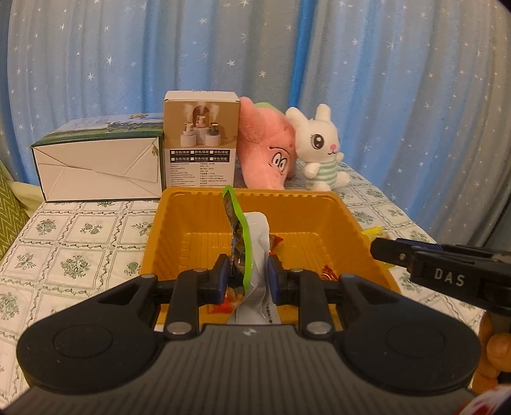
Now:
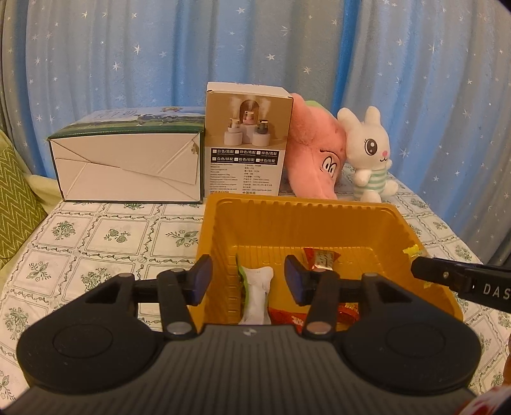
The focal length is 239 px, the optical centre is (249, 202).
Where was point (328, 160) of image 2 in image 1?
[278, 155]
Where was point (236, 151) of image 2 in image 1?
[192, 151]
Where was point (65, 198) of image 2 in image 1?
[47, 199]
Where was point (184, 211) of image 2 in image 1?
[148, 206]
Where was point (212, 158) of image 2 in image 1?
[171, 158]
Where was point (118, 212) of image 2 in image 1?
[93, 209]
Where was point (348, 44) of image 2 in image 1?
[304, 47]
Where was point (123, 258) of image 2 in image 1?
[95, 246]
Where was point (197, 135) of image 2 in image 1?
[156, 139]
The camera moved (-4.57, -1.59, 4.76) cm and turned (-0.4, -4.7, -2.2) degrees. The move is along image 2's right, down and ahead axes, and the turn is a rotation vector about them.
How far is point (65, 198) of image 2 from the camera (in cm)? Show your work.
In image 1: (47, 199)
Lens distortion: too large to triangulate
Estimated depth ≈ 34.5 cm
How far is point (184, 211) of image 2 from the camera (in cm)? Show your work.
In image 1: (148, 206)
Lens distortion: too large to triangulate
Estimated depth ≈ 37.3 cm
